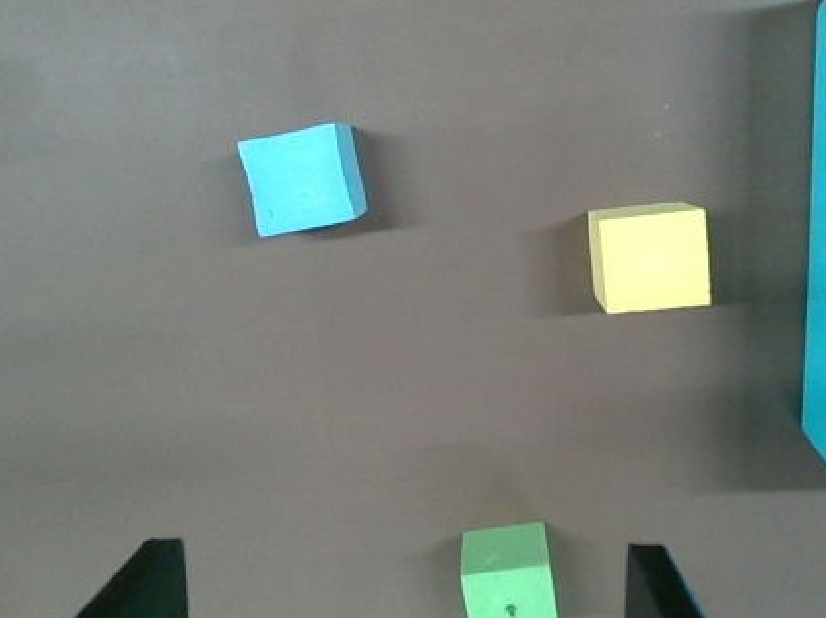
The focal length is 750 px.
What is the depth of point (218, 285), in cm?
53.8
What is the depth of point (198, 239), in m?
0.532
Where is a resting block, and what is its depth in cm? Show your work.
Location: (507, 576)
Edges: (463, 594), (551, 581)
Apparent span = sqrt((551 - 463)^2 + (594 - 581)^2) = 89 px
Physical span: about 6.1 cm
Distance from the camera = focal length * physical span / apparent span = 750 * 6.1 / 89 = 51.4 cm
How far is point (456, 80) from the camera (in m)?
0.507
